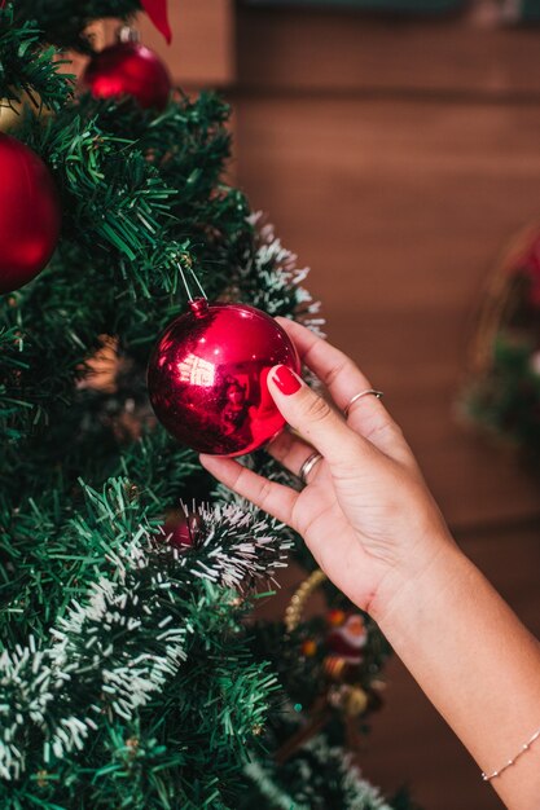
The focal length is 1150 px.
* **the red christmas bauble at pixel 219,377 breadth (m):** 0.077
* **range to the red christmas bauble at pixel 219,377 (m):** 0.585
